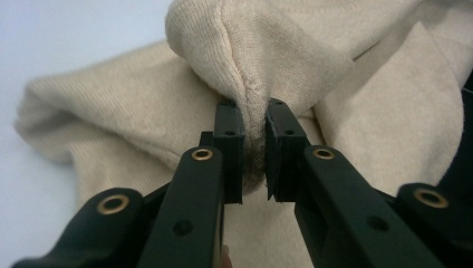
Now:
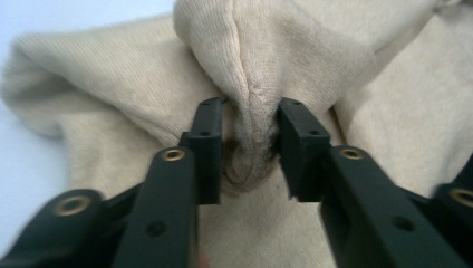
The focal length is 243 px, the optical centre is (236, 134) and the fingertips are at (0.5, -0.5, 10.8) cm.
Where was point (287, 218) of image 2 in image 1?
[272, 226]
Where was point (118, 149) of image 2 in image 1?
[120, 170]
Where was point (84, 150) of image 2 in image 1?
[90, 173]
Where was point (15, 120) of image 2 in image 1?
[30, 150]
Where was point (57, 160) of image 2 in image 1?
[67, 183]
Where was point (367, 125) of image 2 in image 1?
[347, 136]
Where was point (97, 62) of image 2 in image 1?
[97, 94]
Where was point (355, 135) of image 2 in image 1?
[336, 146]
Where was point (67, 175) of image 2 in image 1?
[76, 197]
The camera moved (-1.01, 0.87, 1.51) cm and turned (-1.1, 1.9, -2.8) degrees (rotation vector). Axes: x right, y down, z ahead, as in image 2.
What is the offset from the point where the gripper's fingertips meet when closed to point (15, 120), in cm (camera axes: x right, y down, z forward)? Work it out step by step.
In image 1: (30, 150)
Lens distortion: small, but there's too little parallax to triangulate reliably
Estimated depth ≈ 13.5 cm
Right of the camera ≈ -12.5 cm
Down from the camera ≈ -0.8 cm
From the fingertips = (right, down, depth) - fingertips = (-12.5, -0.8, 13.5) - (0.5, -0.5, 10.8) = (-13.0, -0.3, 2.7) cm
If I closed now, would that point be between the fingertips? no
